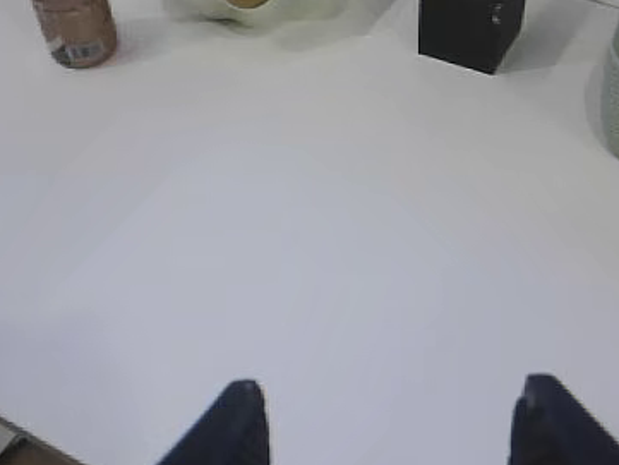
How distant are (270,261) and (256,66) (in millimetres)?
215

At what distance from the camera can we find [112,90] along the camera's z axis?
717mm

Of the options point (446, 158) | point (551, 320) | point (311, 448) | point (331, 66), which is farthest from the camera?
point (331, 66)

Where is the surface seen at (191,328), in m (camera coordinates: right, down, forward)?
(-0.076, 0.062, 0.555)

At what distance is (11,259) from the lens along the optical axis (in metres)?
0.607

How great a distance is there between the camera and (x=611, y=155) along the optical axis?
0.625 m

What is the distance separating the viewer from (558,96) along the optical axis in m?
0.673

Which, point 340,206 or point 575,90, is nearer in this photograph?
point 340,206

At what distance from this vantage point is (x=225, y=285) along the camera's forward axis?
575 mm

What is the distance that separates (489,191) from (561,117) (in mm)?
102

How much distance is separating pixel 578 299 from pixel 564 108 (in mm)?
190

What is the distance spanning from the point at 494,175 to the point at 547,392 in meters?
0.528

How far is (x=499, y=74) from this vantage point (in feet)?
2.283

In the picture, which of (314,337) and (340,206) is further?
(340,206)

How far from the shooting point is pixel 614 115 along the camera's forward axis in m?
0.596

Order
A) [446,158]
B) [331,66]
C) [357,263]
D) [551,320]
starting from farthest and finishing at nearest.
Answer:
[331,66]
[446,158]
[357,263]
[551,320]

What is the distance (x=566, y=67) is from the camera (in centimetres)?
69.6

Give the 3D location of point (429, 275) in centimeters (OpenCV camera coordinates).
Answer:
(8.1, 2.9, 56.7)

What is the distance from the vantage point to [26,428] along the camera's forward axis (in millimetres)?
519

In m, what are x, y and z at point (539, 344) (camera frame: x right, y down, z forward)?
(0.146, 0.071, 0.524)

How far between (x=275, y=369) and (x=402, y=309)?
0.091 m

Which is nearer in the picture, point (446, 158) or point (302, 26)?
point (446, 158)
